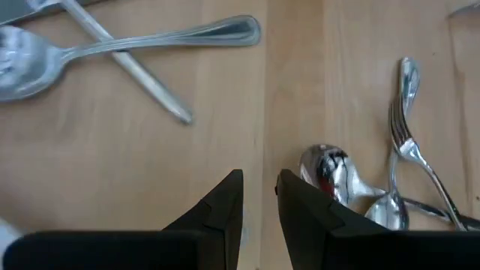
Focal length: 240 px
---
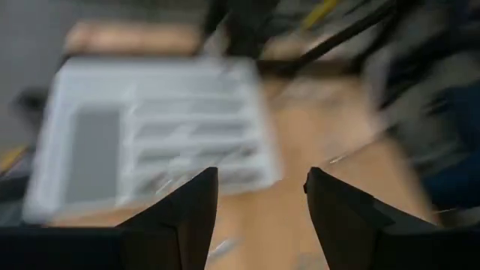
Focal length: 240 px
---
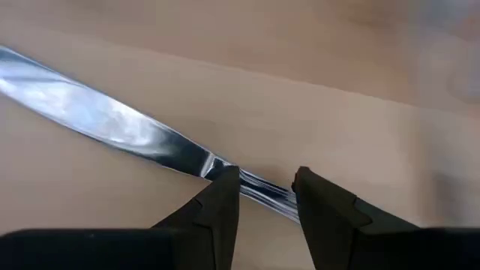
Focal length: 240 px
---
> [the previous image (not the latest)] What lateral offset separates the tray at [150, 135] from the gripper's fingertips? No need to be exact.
About 0.19 m to the left.
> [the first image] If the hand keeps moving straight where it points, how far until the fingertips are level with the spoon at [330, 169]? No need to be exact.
Roughly 0.04 m.
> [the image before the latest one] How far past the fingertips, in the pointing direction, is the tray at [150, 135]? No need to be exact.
Around 0.34 m forward.
